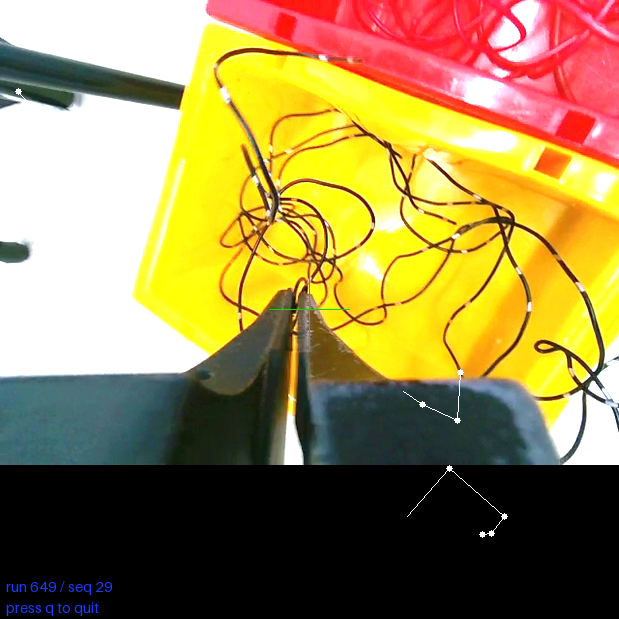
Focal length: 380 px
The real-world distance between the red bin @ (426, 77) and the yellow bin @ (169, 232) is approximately 4 inches.
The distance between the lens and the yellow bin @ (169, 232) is 6 inches.
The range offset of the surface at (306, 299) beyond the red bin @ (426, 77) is 1 inch.
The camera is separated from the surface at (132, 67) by 10 inches.
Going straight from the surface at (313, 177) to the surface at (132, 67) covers 6 inches.
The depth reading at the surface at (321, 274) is 8 inches.
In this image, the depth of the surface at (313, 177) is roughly 8 inches.
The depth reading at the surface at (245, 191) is 7 inches.
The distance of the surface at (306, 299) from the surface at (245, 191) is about 3 inches.
